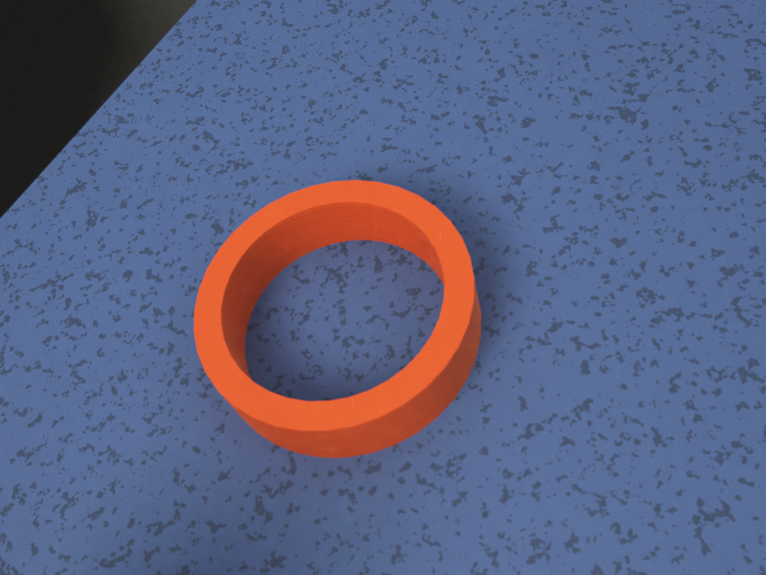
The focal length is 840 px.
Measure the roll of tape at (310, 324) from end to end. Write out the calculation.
True size ≈ 9.3 cm
Endpoints: (197, 347), (476, 293)
Size in the image = √((476 − 197)² + (347 − 293)²) = 284 px
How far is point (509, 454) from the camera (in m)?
0.26
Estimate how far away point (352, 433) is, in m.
0.26
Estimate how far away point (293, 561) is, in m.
0.26
